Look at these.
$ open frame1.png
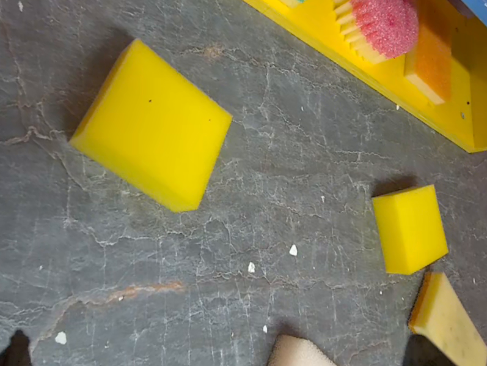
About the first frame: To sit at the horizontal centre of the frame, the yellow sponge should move right.
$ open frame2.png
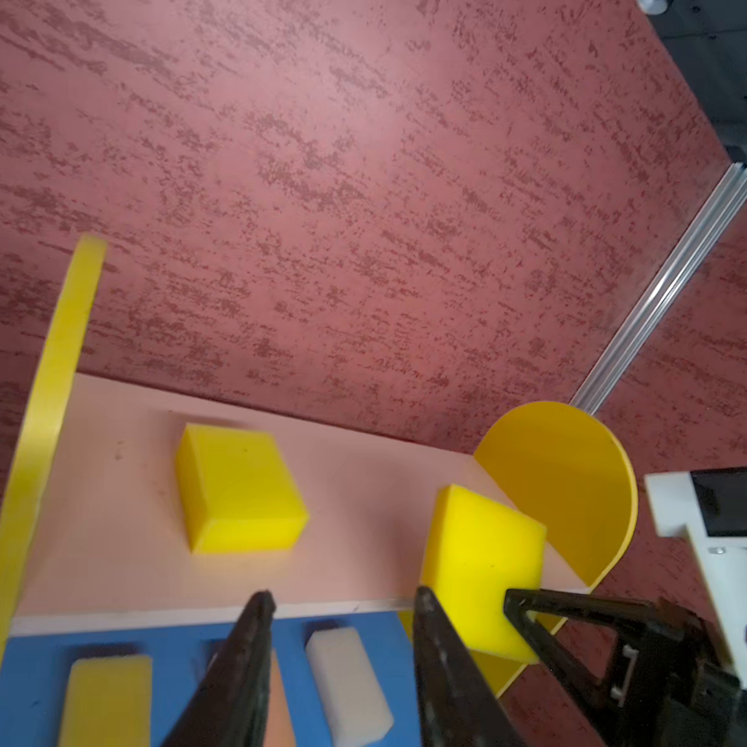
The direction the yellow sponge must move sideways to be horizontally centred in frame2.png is right.
